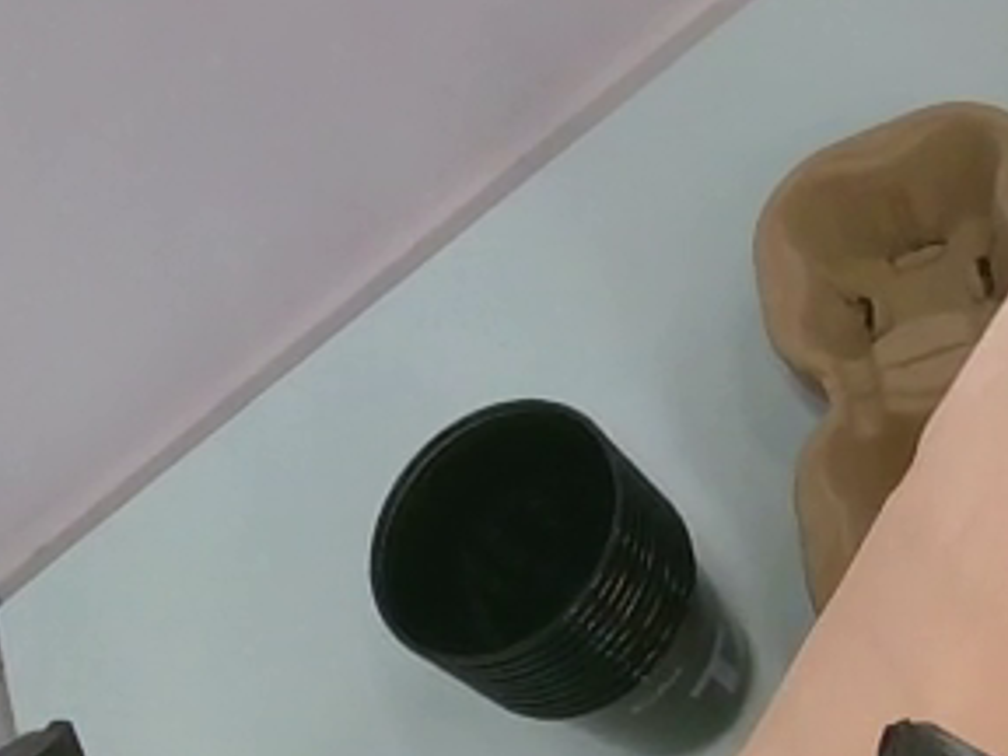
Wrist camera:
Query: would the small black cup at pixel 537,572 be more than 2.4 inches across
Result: Yes
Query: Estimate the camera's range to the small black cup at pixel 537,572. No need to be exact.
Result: 19 inches
